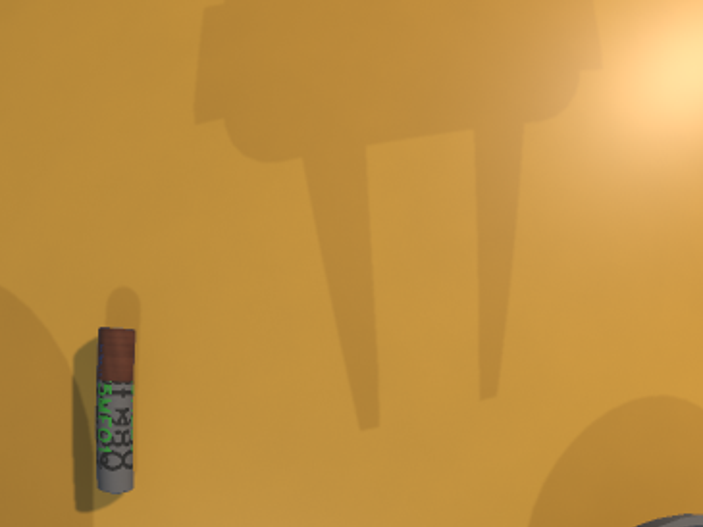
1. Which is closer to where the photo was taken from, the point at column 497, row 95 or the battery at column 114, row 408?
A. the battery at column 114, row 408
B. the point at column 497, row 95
A
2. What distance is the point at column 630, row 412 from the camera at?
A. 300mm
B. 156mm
B
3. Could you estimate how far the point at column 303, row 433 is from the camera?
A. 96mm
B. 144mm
B
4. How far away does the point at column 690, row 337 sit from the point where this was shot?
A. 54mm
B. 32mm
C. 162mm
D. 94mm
C
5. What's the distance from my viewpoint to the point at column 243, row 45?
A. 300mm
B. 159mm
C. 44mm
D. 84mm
B
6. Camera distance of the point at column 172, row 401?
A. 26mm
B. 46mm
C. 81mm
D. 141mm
D
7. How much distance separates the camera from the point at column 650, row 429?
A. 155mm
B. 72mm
A
